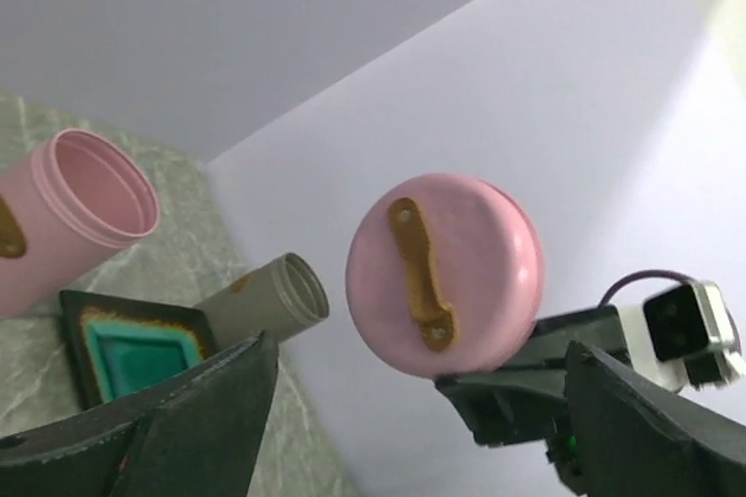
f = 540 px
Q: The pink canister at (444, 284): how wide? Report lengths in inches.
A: 4.1in
